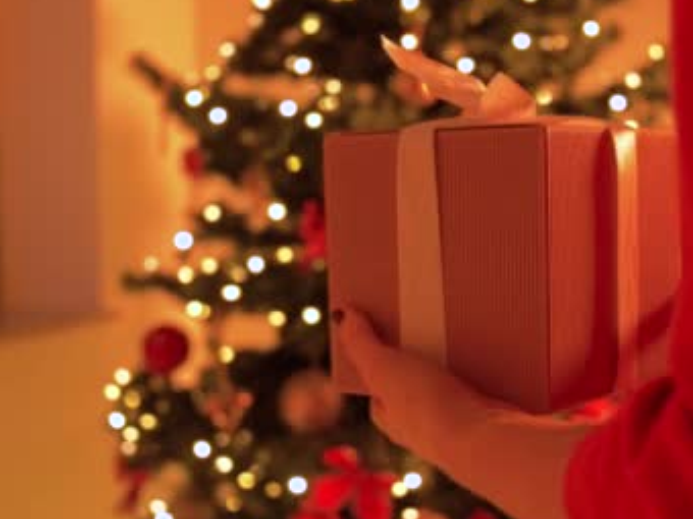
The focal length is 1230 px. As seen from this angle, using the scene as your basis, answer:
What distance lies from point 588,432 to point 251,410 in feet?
4.63

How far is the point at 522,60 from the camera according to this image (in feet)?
5.70

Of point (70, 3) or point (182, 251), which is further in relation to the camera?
point (70, 3)

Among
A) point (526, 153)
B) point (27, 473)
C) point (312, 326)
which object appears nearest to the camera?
point (526, 153)

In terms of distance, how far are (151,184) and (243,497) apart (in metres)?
1.07

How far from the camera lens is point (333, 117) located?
169 centimetres

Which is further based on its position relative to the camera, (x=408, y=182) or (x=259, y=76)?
(x=259, y=76)

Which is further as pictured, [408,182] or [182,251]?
[182,251]

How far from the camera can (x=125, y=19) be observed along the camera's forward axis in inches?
102

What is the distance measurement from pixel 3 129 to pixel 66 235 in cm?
26

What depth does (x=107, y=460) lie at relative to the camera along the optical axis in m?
2.60

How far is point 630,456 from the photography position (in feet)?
1.18

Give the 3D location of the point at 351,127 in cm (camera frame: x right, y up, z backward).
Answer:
(1, 18, -166)

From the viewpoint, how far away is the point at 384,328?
27.0 inches

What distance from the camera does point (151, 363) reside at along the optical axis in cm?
186

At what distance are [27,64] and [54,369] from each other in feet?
2.11

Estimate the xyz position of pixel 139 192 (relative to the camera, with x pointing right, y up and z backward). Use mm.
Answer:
(-443, 144, -2663)

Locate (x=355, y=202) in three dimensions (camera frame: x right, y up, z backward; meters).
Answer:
(0.01, 0.03, -0.70)

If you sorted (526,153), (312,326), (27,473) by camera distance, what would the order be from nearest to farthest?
(526,153) → (312,326) → (27,473)

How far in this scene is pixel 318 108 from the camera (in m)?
1.72

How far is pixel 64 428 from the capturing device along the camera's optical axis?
8.13ft

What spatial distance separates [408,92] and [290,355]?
16.9 inches

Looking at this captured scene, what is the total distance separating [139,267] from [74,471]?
45cm
